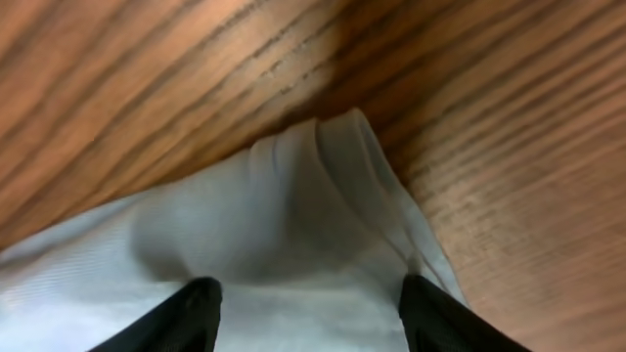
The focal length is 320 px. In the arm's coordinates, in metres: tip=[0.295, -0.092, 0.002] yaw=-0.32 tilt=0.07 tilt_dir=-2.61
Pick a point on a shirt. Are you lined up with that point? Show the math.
Shirt: at (293, 215)
Spot straight below the gripper: (309, 284)
Gap right in the image ~ -0.005 m
Gap up in the image ~ 0.024 m
Image right, in the arm's axes = (cos(yaw), sin(yaw)) = (cos(-0.32), sin(-0.32)) = (0.949, -0.315)
Image up, in the arm's axes = (-sin(yaw), cos(yaw)) = (0.315, 0.949)
Move = gap right * image right + gap up * image up = -0.005 * (0.949, -0.315) + 0.024 * (0.315, 0.949) = (0.003, 0.024) m
Target = tip + move = (0.295, -0.092) + (0.003, 0.024) = (0.298, -0.068) m
Distance to move = sqrt(0.003**2 + 0.024**2) = 0.024 m
Lined up (within 0.02 m)? 0.024 >= 0.02, so no
